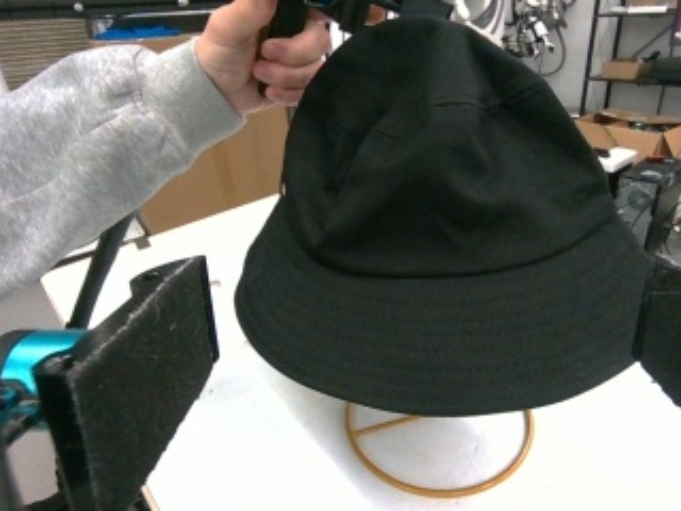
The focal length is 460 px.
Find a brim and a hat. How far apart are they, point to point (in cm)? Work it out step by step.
Brim: pixel (475, 345), depth ≈ 23.0 cm
Hat: pixel (447, 269), depth ≈ 24.9 cm
Difference across the image ≈ 3.9 cm
Depth difference = 24.9 − 23.0 = 1.9 cm
Straight-line distance = √(difference across the image² + depth difference²) = √(3.9² + 1.9²) = 4.3 cm
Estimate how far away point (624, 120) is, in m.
2.624
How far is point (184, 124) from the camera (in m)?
0.337
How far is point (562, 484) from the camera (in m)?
0.337
